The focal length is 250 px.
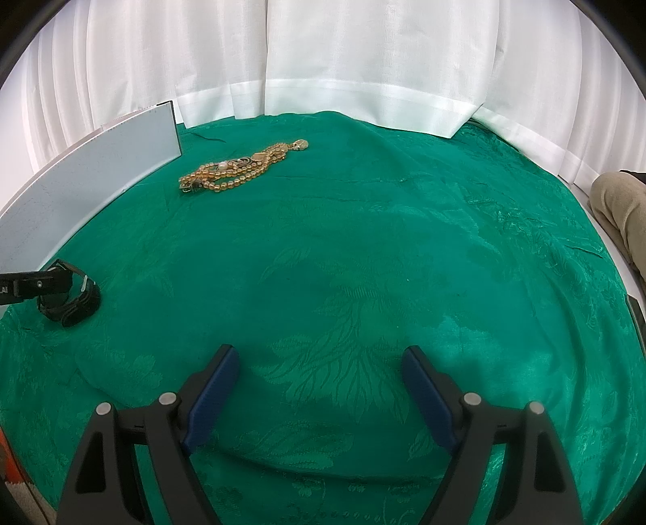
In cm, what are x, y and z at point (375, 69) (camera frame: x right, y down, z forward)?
(10.7, -40.2, 34.3)

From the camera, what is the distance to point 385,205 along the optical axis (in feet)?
0.676

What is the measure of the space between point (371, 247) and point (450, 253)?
6.2 centimetres

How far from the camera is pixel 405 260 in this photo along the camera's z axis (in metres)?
0.163

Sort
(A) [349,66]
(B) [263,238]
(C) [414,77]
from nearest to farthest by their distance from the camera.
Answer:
(B) [263,238] < (C) [414,77] < (A) [349,66]

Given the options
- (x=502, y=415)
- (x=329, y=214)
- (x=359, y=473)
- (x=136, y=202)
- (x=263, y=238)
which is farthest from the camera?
(x=136, y=202)

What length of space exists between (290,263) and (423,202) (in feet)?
0.456

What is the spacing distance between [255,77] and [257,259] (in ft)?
1.598

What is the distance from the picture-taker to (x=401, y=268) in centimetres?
15.8

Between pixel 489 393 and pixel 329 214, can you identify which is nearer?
pixel 489 393

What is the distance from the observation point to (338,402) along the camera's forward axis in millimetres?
104

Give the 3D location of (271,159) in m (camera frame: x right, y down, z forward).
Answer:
(-0.059, -0.146, 0.275)

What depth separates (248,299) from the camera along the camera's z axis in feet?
0.465

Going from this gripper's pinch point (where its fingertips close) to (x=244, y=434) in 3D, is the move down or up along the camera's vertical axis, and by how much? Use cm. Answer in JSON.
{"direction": "down", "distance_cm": 3.2}

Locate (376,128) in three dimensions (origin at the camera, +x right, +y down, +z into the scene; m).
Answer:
(0.107, -0.281, 0.395)

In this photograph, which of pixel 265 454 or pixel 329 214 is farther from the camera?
pixel 329 214

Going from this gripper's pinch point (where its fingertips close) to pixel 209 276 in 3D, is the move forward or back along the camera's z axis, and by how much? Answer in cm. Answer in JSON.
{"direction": "forward", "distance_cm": 2.4}

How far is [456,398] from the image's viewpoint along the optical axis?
7.1cm

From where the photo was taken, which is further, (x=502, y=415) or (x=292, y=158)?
(x=292, y=158)

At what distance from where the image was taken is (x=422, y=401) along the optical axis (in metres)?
0.085

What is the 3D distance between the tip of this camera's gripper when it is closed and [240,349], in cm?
4.3

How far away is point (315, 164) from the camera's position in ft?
0.876

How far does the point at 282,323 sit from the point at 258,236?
7.8cm

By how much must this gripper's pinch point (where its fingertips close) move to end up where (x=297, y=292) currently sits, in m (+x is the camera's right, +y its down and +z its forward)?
(-0.014, -0.029, 0.016)

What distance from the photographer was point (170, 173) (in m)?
0.281

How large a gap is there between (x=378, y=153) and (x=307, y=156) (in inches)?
3.46

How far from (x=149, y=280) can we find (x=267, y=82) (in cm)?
48.8
